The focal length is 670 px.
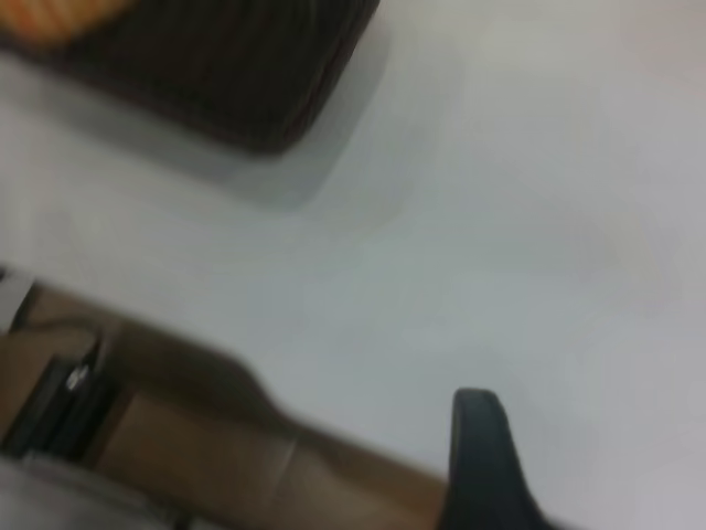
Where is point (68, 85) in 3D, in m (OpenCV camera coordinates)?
(-0.224, -0.149, 0.546)

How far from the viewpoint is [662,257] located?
0.494 meters

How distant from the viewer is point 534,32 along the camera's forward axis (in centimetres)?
56.0

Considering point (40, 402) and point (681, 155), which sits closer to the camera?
point (681, 155)

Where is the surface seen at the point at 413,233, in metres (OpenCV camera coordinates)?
(0.049, -0.028, 0.502)

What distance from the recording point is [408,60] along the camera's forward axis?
0.552 metres

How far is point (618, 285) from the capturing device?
19.18 inches

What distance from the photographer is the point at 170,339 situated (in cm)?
47.9

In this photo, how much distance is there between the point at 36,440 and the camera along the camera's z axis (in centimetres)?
120.7

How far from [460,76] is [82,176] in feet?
1.013

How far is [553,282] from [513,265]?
30 millimetres

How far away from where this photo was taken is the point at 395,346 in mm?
474

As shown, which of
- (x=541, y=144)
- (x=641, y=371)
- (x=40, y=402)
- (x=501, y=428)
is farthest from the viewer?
(x=40, y=402)

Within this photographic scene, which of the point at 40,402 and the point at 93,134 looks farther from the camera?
the point at 40,402

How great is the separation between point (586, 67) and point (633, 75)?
0.038 m

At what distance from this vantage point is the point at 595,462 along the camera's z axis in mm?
448

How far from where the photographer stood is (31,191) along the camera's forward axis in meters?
0.517

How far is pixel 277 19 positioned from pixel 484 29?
17.1cm

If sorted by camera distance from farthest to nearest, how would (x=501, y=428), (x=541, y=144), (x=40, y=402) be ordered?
(x=40, y=402)
(x=541, y=144)
(x=501, y=428)

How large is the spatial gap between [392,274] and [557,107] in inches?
7.60

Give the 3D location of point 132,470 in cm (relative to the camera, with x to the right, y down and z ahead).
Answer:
(-37.5, 35.2, 118.6)
